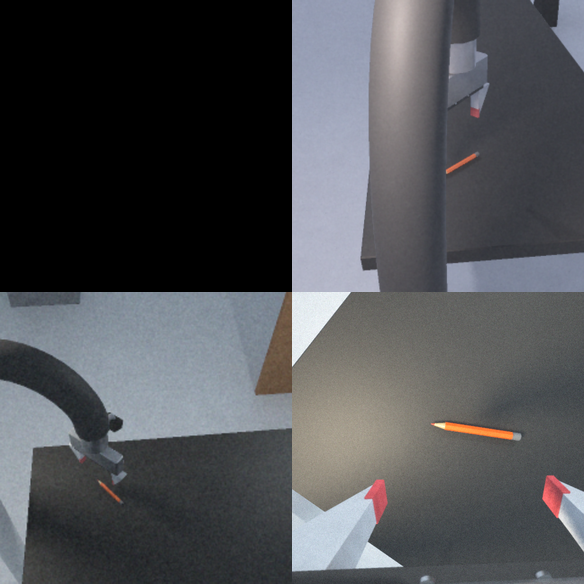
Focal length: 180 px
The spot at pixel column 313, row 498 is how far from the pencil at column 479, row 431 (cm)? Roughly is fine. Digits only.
21
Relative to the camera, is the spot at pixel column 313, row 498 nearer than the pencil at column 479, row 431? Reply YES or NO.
NO.
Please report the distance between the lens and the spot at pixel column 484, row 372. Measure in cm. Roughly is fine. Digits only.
18
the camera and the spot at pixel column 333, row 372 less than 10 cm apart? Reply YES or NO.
NO.
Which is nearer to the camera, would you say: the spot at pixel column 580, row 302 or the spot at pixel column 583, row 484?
spot at pixel column 580, row 302
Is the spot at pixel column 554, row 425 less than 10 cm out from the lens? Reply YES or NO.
NO.
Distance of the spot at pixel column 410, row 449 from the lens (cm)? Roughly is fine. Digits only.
21
